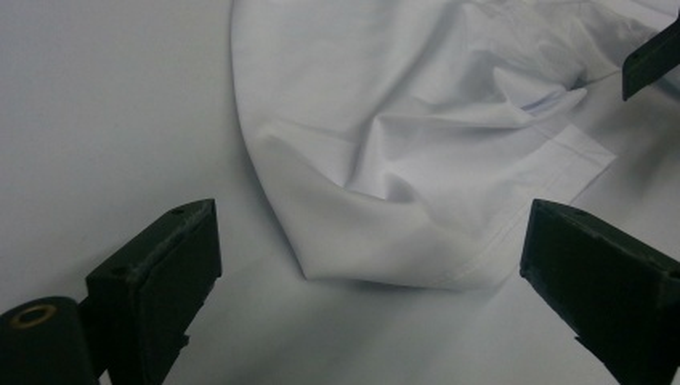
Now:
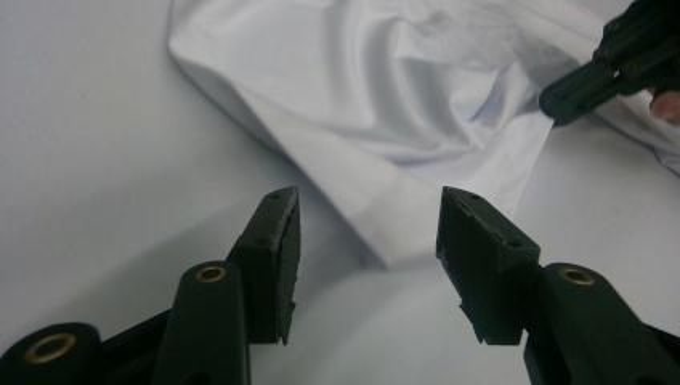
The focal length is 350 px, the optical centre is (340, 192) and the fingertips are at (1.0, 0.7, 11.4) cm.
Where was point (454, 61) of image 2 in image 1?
[522, 42]
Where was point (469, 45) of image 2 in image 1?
[537, 23]
